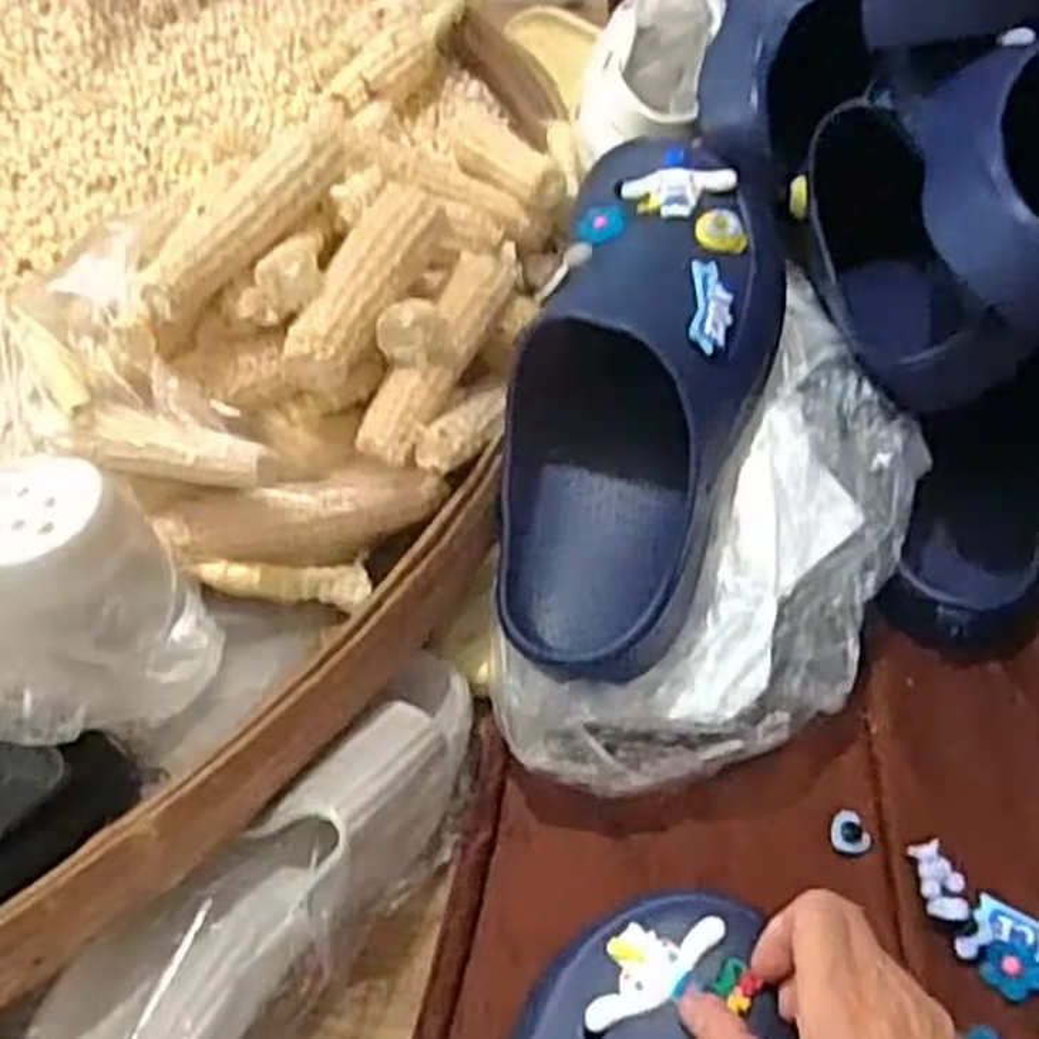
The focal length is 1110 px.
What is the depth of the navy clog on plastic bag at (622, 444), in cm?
55.8
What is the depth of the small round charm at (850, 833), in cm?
53.2
